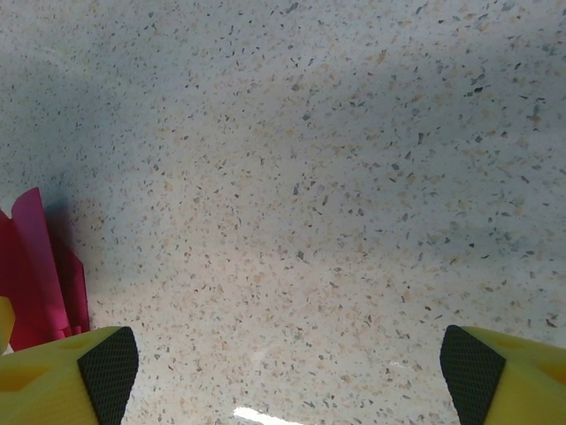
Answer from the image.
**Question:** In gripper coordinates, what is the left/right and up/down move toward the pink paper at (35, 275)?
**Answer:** Left 17.2 cm, then down 6.8 cm.

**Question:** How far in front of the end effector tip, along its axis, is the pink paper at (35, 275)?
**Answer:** 12.4 cm.

